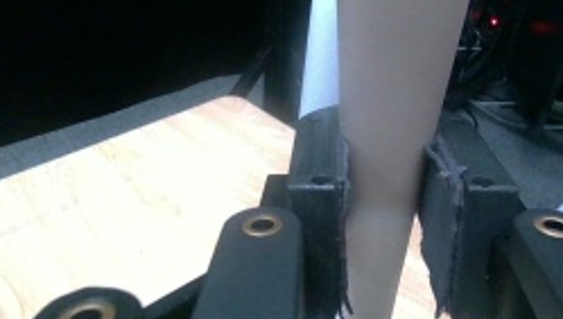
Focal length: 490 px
[request] how far the pale handle @ [394, 84] from the spot at pixel [437, 182]
I need it in cm. Format: JSON
[reply] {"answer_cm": 1.9}
[request] Checking: how far is the pale handle @ [394, 84] from my camera right now? I need it in cm. Format: JSON
[reply] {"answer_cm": 7.6}
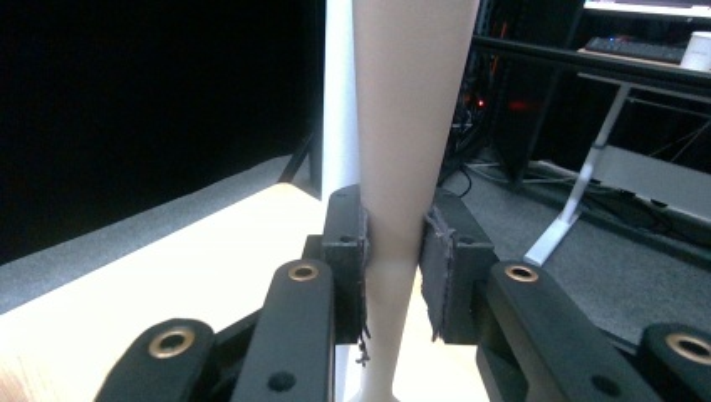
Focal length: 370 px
[request] how far the spot at pixel [295, 298] from the spot at pixel [205, 113]
I need it in cm. Format: JSON
[reply] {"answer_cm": 121.0}
[request] Checking: how far is the spot at pixel [431, 159] from my camera right now? I need it in cm. Format: JSON
[reply] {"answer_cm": 7.9}
